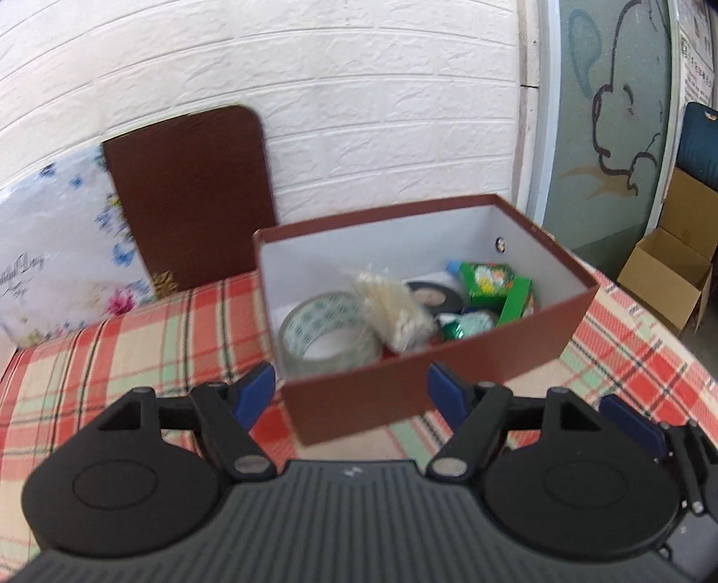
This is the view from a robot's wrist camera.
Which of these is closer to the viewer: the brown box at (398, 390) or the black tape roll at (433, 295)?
brown box

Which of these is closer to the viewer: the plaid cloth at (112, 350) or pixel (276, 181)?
plaid cloth at (112, 350)

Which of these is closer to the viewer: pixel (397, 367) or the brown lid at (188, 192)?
pixel (397, 367)

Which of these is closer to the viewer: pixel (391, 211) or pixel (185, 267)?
pixel (391, 211)

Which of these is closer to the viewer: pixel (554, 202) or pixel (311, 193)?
pixel (311, 193)

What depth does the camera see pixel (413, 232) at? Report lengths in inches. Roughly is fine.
15

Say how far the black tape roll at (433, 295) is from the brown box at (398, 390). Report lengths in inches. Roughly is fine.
6

